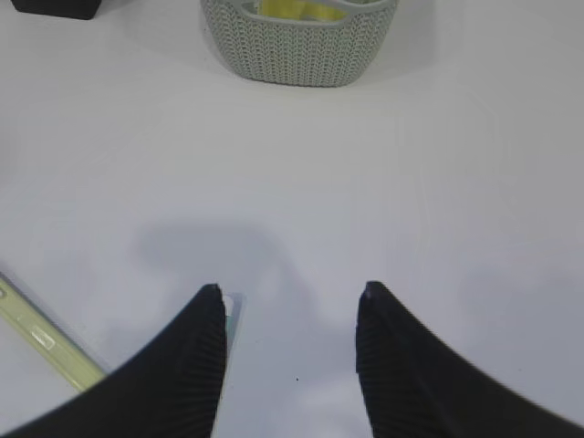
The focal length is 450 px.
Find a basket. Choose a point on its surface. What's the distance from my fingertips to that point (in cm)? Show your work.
Where the fingertips would meet: pixel (289, 295), depth ~ 12.1 cm
Basket: pixel (290, 52), depth ~ 33.8 cm
Ahead = object depth - fingertip depth = 33.8 - 12.1 = 21.7 cm
Right of the fingertips ~ -0.1 cm
Down from the fingertips ~ -13.8 cm
Straight-line distance = sqrt(ahead**2 + right**2 + down**2) = sqrt(21.7**2 + (-0.1)**2 + (-13.8)**2) = 25.7 cm
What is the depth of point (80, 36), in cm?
40.5
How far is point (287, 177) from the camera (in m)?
0.339
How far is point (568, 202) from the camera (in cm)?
33.4
